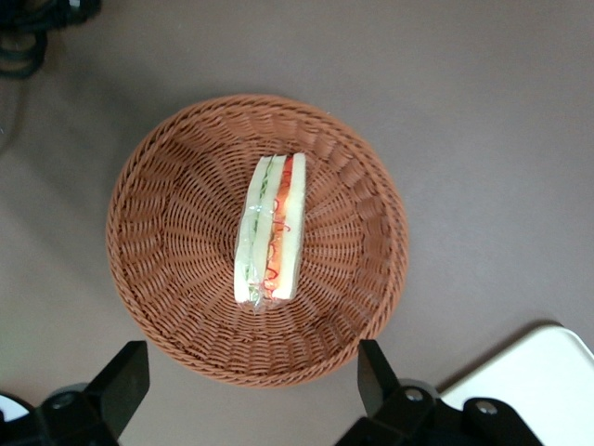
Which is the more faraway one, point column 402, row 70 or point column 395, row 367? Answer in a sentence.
Of the two, point column 402, row 70 and point column 395, row 367, the farther is point column 395, row 367.

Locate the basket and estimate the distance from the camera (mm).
column 167, row 223, 384 mm

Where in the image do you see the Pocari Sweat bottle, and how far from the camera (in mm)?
I can't find the Pocari Sweat bottle in this picture.

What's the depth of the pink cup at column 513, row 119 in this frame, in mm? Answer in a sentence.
I'd need a view that shows the pink cup, and this one doesn't.

